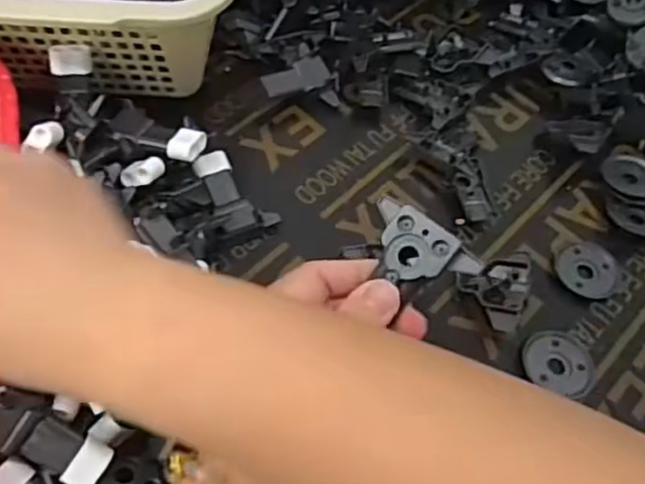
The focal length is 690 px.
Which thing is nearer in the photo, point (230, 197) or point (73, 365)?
point (73, 365)

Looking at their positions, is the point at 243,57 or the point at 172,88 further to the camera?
the point at 243,57

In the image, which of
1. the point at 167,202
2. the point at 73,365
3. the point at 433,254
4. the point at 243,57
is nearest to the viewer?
the point at 73,365

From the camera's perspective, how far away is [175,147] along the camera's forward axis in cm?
43.4

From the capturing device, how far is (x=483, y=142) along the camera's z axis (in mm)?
540

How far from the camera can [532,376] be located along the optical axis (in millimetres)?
441

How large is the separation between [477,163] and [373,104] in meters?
0.091

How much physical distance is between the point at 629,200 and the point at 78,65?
0.397m

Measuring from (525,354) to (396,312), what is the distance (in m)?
0.147

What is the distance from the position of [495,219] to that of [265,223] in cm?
16.5

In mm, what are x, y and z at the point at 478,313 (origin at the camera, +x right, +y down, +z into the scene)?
(99, 45, 457)

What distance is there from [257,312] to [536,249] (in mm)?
293

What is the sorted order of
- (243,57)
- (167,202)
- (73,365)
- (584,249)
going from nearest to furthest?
(73,365), (167,202), (584,249), (243,57)

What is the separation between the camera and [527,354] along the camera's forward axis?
0.448 metres

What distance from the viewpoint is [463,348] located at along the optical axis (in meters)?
0.452

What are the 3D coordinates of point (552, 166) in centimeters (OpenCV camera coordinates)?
(17.3, -5.8, 53.8)

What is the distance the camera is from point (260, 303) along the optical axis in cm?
25.7

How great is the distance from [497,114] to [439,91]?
2.01 inches

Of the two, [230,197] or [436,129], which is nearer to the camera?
[230,197]

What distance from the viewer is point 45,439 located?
0.328m

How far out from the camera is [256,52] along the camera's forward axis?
1.782 ft

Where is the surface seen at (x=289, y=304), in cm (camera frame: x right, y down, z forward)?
(-1.3, 2.3, 26.2)

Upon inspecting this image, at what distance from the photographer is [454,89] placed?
54.3 cm
